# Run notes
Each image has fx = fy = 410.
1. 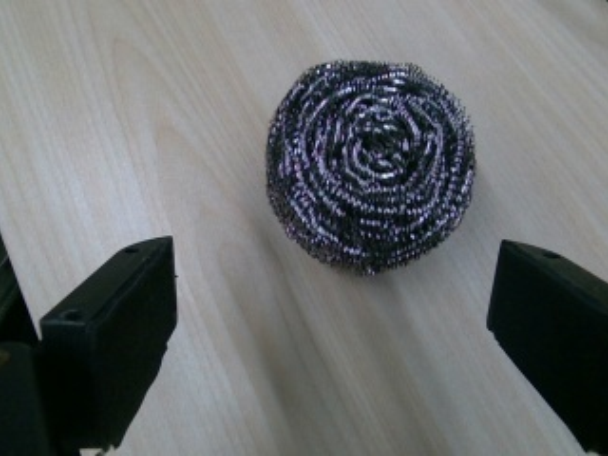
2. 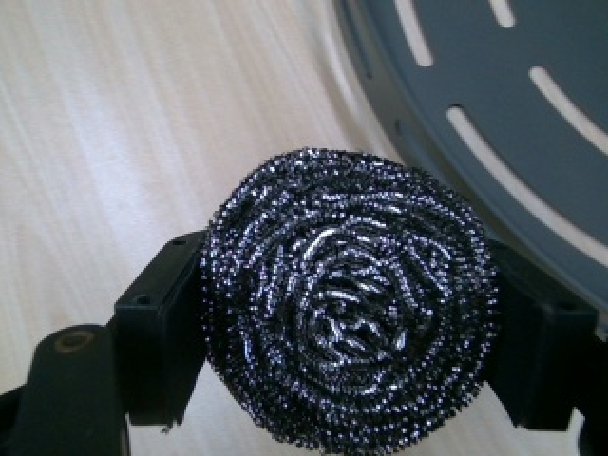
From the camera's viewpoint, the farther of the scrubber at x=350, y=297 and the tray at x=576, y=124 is the tray.
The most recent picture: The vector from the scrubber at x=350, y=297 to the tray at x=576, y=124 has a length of 170 millimeters.
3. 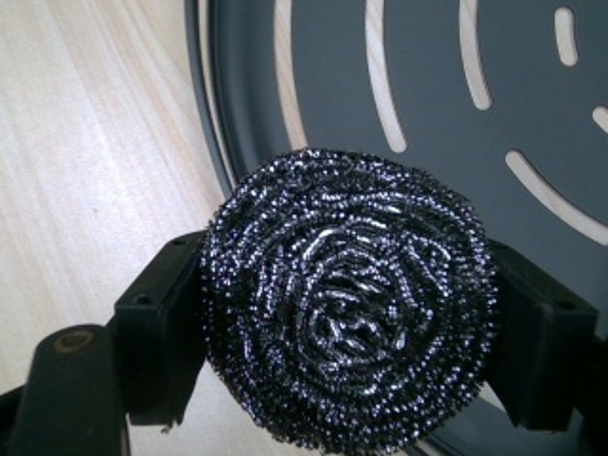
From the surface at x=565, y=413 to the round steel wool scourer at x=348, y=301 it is 41 millimeters.
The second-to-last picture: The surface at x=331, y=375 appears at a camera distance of 64 millimeters.
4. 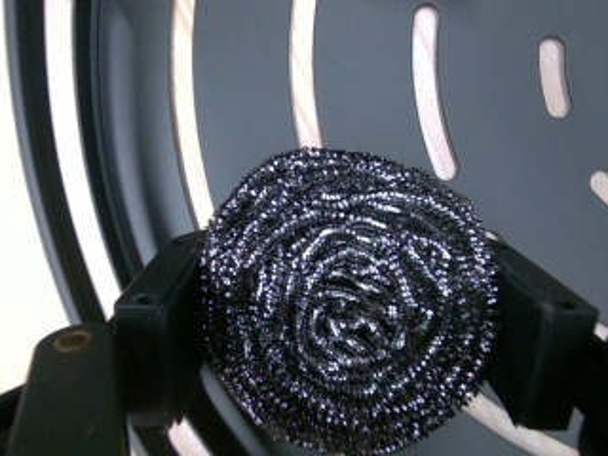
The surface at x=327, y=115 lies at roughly 141 millimeters from the camera.
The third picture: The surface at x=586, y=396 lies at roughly 66 millimeters from the camera.
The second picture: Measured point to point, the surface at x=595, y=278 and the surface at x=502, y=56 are 103 millimeters apart.
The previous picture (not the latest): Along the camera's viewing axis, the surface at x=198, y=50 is 182 millimeters out.
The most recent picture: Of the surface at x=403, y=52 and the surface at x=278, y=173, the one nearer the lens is the surface at x=278, y=173.
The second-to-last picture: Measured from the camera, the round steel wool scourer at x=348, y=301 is 62 millimeters away.
